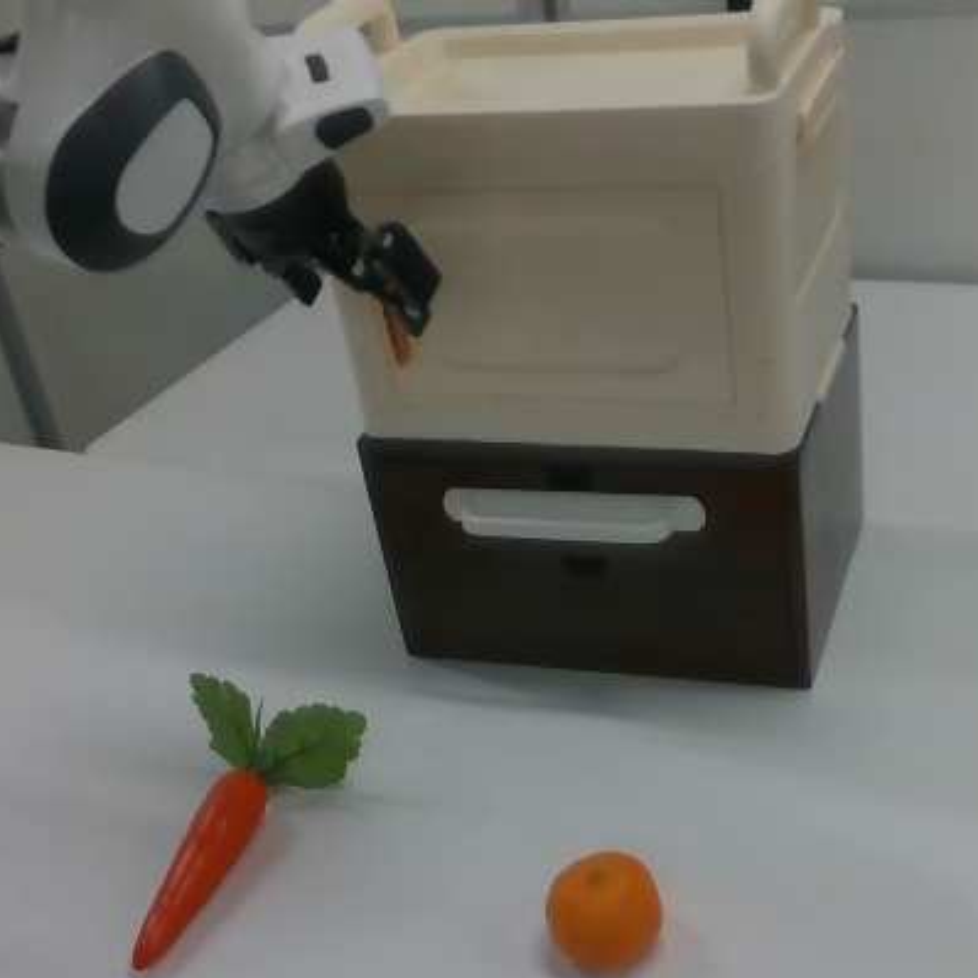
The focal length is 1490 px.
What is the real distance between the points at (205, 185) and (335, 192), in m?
0.089
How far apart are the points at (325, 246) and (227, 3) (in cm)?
18.7
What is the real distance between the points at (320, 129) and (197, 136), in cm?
9.7
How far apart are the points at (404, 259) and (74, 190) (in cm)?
25.0
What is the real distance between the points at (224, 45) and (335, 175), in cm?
13.9
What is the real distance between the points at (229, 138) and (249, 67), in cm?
3.9
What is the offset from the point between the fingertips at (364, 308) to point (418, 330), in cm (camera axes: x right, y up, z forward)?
4.0, -1.9, -2.3
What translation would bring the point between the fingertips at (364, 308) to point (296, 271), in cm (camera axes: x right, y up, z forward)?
-4.5, 2.3, -0.9
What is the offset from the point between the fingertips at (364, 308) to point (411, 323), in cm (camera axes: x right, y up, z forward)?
3.6, -1.6, -3.4
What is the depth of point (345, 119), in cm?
83.3
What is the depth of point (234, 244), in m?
0.979
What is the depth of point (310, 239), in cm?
89.6
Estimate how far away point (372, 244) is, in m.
0.910
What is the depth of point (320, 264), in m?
0.931
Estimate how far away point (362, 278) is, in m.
0.944
